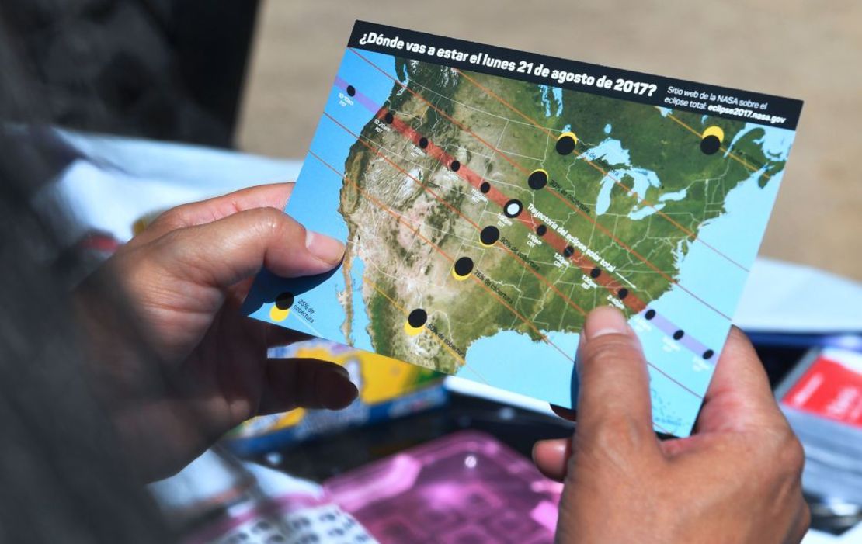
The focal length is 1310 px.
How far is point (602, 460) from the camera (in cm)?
42.0
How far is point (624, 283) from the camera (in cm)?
45.0
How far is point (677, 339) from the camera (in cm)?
44.5
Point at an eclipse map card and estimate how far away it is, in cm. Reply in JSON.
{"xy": [530, 211], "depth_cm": 45.7}
